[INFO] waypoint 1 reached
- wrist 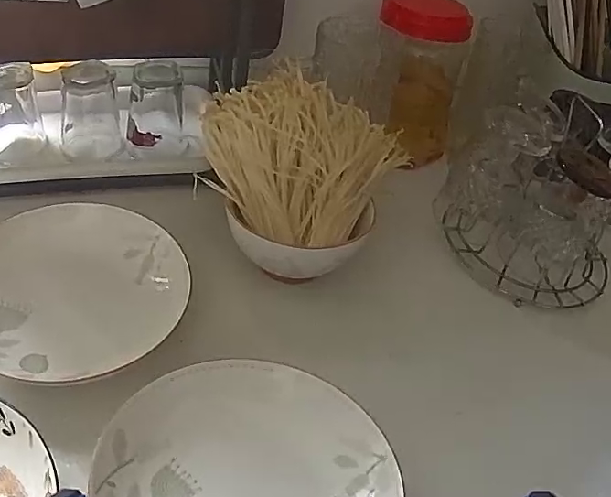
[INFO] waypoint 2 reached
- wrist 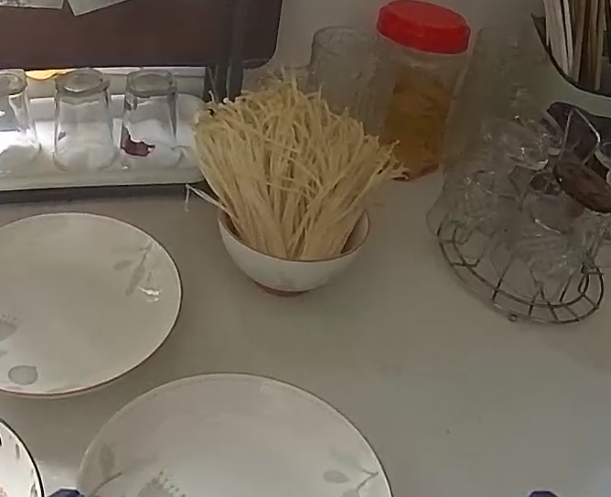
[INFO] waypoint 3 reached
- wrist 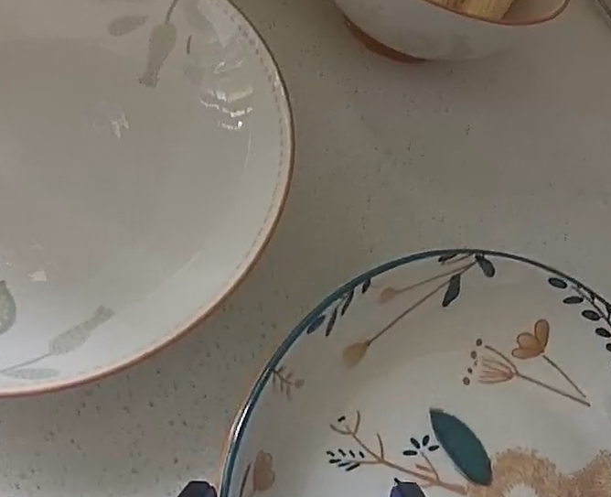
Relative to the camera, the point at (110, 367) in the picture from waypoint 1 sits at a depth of 460 millimeters.
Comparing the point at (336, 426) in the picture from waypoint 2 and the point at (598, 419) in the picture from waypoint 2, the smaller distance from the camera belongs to the point at (336, 426) in the picture from waypoint 2.
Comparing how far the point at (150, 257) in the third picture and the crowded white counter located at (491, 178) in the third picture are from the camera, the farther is the crowded white counter located at (491, 178) in the third picture.
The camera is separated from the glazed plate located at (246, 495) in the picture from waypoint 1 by 400 millimeters.
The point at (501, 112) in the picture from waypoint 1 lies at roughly 551 millimeters from the camera.
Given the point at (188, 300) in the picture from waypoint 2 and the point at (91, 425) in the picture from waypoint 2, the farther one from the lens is the point at (188, 300) in the picture from waypoint 2.
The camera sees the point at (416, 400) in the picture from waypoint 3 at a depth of 223 millimeters.
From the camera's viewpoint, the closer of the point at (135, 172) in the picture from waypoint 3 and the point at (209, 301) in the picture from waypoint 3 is the point at (209, 301) in the picture from waypoint 3.
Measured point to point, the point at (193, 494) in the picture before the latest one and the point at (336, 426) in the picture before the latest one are 100 millimeters apart.
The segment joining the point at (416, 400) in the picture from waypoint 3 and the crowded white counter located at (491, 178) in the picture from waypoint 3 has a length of 120 millimeters.
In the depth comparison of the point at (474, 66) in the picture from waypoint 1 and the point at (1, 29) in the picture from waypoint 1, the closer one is the point at (1, 29) in the picture from waypoint 1.
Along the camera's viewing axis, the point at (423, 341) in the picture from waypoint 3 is 229 millimeters out.
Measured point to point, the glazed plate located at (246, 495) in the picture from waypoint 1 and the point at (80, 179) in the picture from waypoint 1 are 343 millimeters apart.
